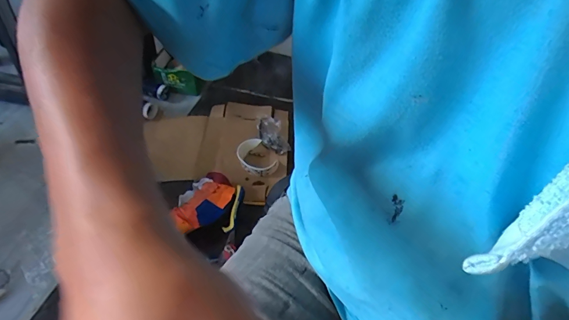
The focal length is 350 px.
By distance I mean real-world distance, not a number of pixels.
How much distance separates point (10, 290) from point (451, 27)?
880 mm

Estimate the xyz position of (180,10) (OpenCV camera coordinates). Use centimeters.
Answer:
(-7.1, -10.1, 23.6)

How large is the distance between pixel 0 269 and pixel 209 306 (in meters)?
0.836

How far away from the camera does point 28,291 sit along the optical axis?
2.269ft

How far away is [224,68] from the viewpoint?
29.4cm

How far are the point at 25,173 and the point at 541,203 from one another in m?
1.095

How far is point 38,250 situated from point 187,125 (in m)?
0.444

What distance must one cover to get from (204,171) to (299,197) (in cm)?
56.0

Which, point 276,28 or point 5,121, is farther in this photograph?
point 5,121

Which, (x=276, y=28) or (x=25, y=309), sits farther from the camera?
(x=25, y=309)

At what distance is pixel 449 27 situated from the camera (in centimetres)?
17.5

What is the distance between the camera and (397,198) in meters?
0.255

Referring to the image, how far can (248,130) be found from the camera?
38.82 inches

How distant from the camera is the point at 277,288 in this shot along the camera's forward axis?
0.324 meters

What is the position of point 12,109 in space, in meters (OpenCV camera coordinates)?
(-0.815, -0.153, 1.043)

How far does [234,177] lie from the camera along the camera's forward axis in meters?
0.884

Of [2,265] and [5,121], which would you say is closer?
[2,265]

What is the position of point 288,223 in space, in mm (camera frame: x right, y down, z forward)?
(4, 72, 395)

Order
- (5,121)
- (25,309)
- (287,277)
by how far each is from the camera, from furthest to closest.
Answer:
(5,121), (25,309), (287,277)

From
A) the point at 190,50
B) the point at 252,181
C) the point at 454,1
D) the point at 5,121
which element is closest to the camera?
the point at 454,1

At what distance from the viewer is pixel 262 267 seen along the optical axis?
0.343 meters

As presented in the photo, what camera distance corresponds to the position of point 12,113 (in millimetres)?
1020

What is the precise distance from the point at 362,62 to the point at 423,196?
0.102 m
